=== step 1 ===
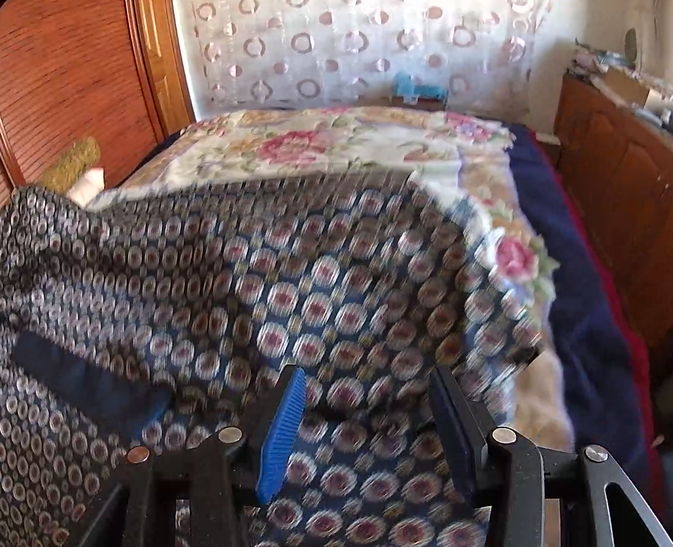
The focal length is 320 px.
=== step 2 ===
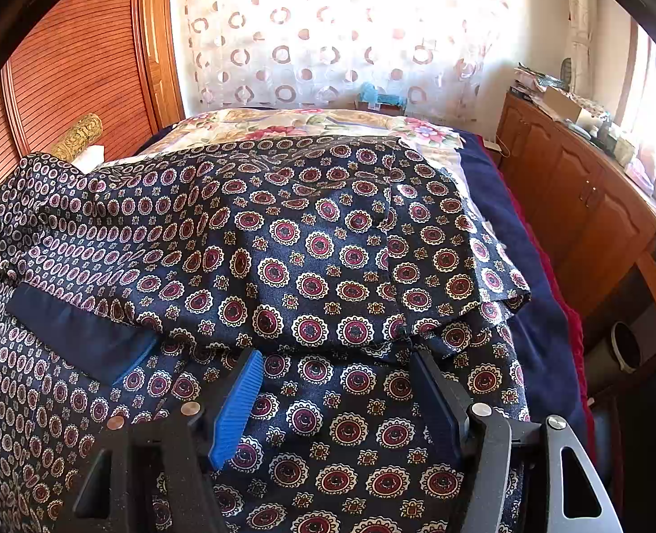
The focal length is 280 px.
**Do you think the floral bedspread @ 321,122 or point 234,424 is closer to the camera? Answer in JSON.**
{"result": "point 234,424"}

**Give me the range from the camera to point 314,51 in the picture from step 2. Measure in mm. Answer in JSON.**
{"result_mm": 1387}

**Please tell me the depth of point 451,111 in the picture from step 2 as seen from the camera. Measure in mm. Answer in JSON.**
{"result_mm": 1499}

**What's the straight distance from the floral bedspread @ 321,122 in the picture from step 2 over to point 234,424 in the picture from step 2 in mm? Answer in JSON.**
{"result_mm": 1237}

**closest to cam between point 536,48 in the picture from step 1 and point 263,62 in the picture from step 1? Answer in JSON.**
{"result": "point 536,48 in the picture from step 1"}

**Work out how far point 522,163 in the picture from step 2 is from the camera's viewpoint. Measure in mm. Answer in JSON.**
{"result_mm": 1251}

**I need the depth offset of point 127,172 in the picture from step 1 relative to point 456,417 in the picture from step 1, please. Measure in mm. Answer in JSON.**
{"result_mm": 959}

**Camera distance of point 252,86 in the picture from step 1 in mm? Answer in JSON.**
{"result_mm": 1762}

